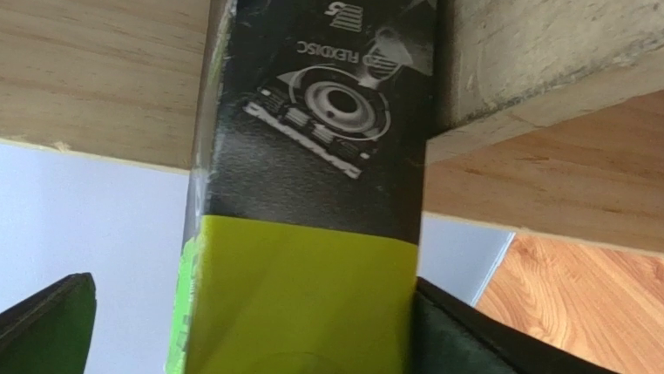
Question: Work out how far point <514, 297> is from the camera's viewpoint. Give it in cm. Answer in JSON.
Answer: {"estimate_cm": 44.1}

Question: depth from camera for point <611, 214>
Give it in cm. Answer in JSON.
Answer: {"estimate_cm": 31.5}

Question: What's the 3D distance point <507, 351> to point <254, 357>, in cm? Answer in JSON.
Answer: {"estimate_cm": 5.1}

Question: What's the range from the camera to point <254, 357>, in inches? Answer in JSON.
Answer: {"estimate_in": 4.6}

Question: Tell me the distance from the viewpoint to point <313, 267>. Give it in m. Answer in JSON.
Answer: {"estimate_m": 0.125}

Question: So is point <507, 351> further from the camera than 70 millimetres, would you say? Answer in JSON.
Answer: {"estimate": true}

